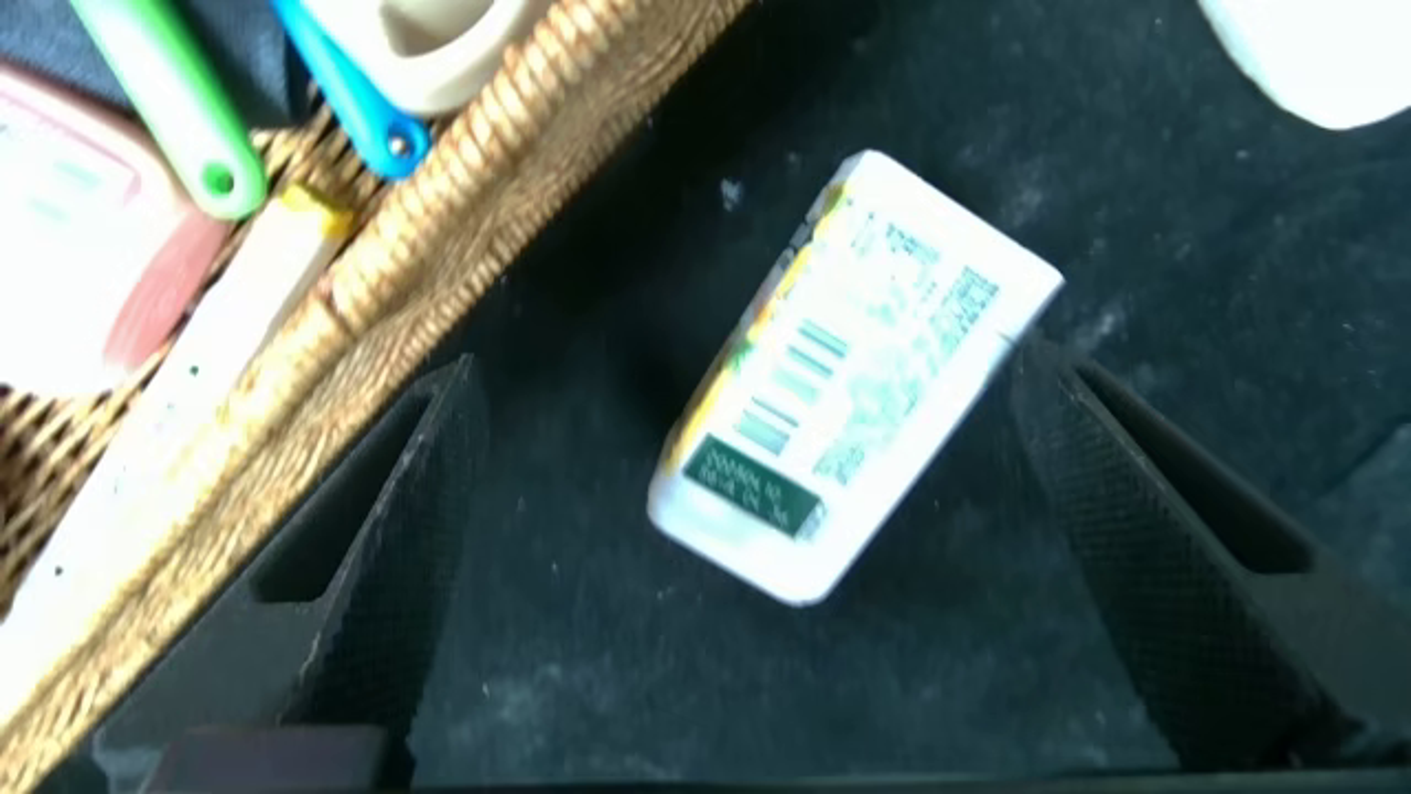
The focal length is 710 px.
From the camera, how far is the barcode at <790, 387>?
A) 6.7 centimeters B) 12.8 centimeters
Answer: B)
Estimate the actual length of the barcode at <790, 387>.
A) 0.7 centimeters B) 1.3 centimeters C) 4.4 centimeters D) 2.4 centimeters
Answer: D)
